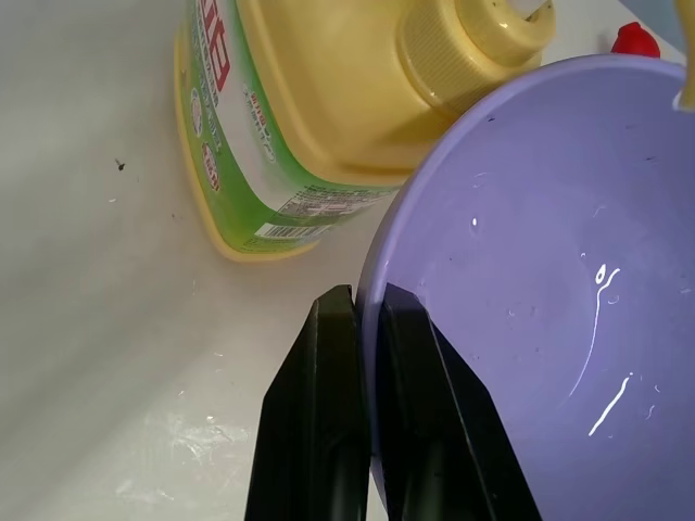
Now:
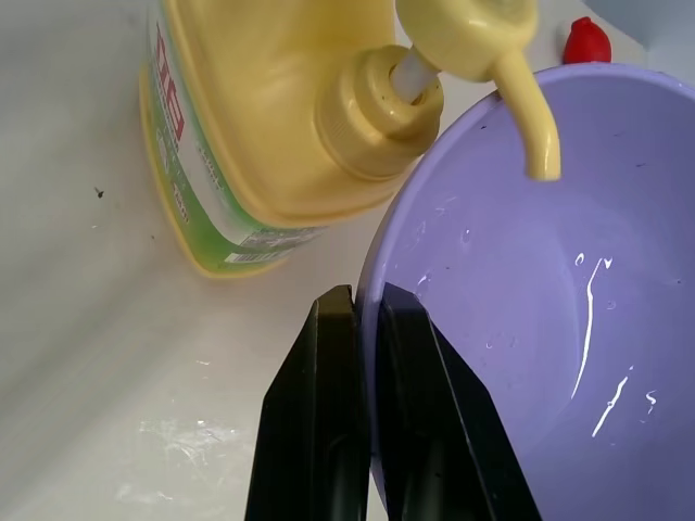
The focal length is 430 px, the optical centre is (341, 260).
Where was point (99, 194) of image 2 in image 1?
[120, 167]
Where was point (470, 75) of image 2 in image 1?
out of view
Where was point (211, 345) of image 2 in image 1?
[226, 336]
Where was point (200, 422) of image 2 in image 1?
[209, 418]
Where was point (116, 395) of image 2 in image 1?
[123, 382]
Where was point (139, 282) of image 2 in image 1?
[155, 263]
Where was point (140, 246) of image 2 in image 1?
[159, 225]
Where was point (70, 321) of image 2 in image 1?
[79, 299]
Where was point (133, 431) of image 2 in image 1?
[137, 422]
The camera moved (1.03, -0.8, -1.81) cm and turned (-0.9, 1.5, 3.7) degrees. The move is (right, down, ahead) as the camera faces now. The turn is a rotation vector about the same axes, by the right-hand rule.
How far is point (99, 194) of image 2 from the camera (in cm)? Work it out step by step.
In image 1: (120, 167)
Lens distortion: small
Corrected for the turn = (120, 167) rotated by (0.9, -1.5, -3.7) degrees = (99, 174)
Disparity in y = 174 - 194 = -20 px
Pixels from centre = 174 - 260 = -86 px
Depth = (focal length * move down - pixels from centre * move ahead) / disparity = (430 * (-0.8) - (-86) * (-1.81)) / (-20) = (-344 - 155.66) / (-20) = -499.66 / (-20) = 25.0 cm
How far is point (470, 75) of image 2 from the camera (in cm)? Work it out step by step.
In image 1: out of view, so can't triangulate
Estimated depth ~ 8.4 cm
